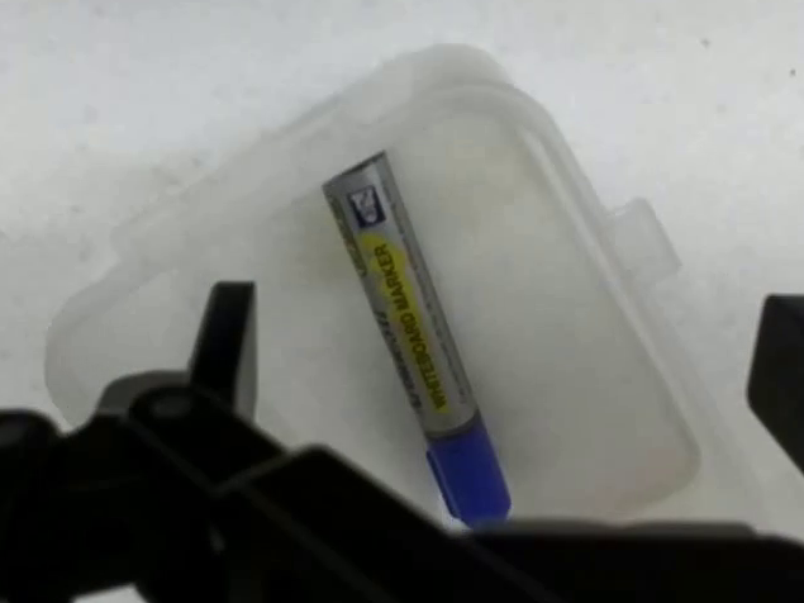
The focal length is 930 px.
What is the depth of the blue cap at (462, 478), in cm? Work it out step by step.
Actual span ≈ 1.8 cm
Edge pixels: (440, 489), (497, 464)
Span in pixels = √((497 - 440)² + (489 - 464)²) = 62 px
Distance = focal length × actual span / span in pixels = 930 × 1.8 / 62 = 27.0 cm
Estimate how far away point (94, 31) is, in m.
0.25
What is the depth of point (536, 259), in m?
0.27
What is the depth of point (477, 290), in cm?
27.0
